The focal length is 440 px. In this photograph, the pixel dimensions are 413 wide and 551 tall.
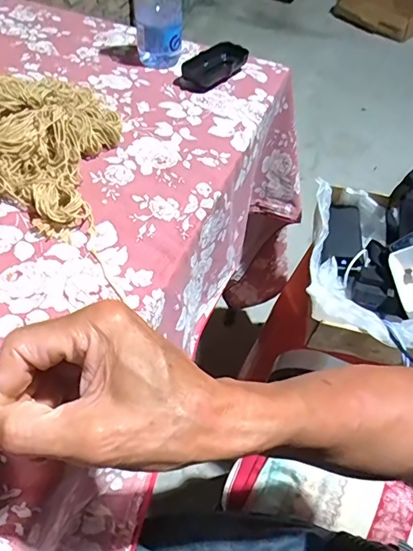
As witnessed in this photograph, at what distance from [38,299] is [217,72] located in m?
0.445

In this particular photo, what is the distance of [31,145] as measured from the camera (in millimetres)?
468

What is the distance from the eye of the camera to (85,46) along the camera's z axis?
0.677m

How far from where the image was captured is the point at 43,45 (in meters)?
0.671

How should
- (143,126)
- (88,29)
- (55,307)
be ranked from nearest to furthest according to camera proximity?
(55,307) < (143,126) < (88,29)

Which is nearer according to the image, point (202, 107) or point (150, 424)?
point (150, 424)

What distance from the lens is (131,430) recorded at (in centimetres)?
20.0

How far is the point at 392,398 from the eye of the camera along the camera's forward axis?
1.040 feet

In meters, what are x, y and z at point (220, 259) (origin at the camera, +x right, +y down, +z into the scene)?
(0.020, -0.022, 0.607)

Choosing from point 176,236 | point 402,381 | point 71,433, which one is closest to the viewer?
point 71,433

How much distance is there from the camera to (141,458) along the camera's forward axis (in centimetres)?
20.4

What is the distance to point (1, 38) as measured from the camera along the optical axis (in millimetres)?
680

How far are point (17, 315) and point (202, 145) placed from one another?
30.0 cm

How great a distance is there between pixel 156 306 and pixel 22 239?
0.152 meters

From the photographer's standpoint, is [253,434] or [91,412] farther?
[253,434]

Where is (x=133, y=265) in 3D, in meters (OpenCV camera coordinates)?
(-0.070, -0.010, 0.419)

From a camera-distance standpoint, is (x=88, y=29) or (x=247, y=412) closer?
(x=247, y=412)

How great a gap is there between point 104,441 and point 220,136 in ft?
1.441

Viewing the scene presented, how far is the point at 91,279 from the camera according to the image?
405 millimetres

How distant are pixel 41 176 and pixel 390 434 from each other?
1.316 ft

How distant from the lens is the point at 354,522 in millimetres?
544

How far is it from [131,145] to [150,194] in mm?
94

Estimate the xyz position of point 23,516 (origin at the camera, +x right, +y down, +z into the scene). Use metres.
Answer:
(-0.119, 0.157, 0.286)
